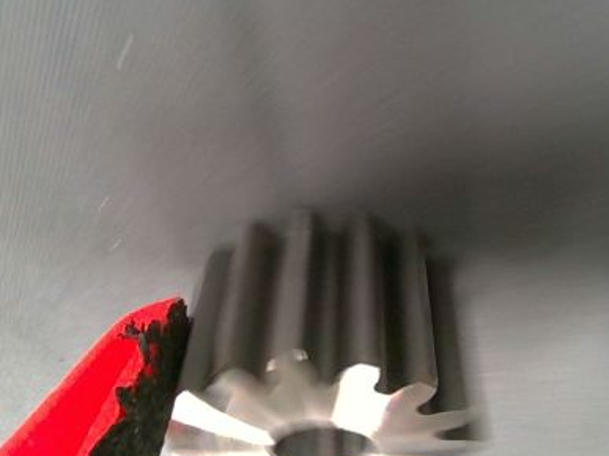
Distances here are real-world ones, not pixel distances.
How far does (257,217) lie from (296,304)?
24 millimetres

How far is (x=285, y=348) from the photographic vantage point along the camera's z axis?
85mm

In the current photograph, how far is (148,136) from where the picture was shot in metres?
0.097

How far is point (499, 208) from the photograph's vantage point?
10.4 cm

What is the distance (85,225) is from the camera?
11.2 centimetres

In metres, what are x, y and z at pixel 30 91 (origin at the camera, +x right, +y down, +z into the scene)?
(-0.040, -0.020, 0.092)

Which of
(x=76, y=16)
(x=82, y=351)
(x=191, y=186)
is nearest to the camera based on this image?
(x=76, y=16)

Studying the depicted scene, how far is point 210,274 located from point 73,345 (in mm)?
51

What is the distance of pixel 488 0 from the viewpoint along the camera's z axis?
7.8 centimetres

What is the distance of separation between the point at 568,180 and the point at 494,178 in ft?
0.041

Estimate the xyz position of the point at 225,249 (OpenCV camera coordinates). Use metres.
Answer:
(-0.014, 0.004, 0.113)

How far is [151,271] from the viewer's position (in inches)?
4.75

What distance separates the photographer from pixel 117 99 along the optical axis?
9.3 centimetres

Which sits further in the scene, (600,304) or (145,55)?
(600,304)

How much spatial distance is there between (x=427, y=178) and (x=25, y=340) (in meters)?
0.094

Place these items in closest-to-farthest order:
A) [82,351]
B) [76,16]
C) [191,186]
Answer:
[76,16] → [191,186] → [82,351]

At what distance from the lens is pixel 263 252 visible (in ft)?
0.337

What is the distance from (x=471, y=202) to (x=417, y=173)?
0.012 meters

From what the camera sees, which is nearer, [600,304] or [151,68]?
[151,68]

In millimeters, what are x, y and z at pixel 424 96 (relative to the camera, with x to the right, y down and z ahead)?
(18, -20, 89)

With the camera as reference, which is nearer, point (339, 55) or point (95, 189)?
point (339, 55)

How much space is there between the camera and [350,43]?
84mm

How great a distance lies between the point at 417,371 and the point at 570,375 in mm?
76
